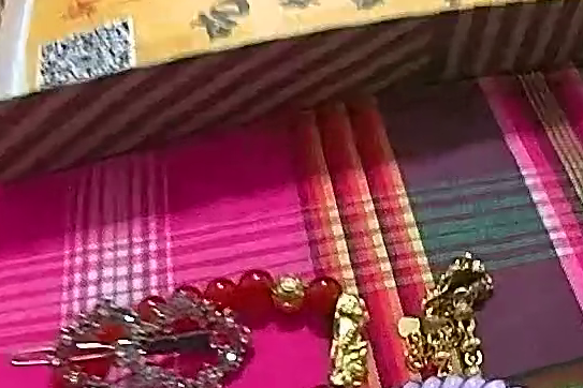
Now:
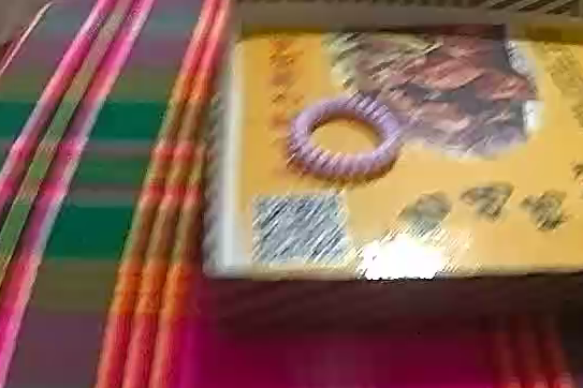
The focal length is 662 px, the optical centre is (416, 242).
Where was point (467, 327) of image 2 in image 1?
[269, 123]
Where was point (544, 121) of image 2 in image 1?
out of view
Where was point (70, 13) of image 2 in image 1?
out of view
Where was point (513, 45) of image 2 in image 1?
out of view
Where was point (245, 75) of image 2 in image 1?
out of view
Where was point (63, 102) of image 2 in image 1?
out of view
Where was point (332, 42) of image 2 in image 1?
out of view
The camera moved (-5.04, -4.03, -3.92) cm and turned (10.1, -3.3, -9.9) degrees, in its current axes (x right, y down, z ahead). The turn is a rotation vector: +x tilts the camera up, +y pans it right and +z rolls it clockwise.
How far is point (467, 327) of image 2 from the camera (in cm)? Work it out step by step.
Match in image 1: (269, 123)
Lens distortion: small
Without the rotation = (269, 123) rotated by (-10.1, 3.3, 9.9) degrees = (323, 222)
Shift in x = 323 − 467 = -144 px
Pixels from centre = 323 − 416 = -93 px
Depth = (focal length × move right − pixels from centre × move ahead) ÷ shift = (662 × (-5.04) − (-93) × (-3.92)) ÷ (-144) = (-3336.48 − 364.56) ÷ (-144) = -3701.04 ÷ (-144) = 25.7 cm
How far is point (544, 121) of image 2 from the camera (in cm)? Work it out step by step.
Match in image 1: out of view, so can't triangulate
Estimated depth ≈ 34.6 cm
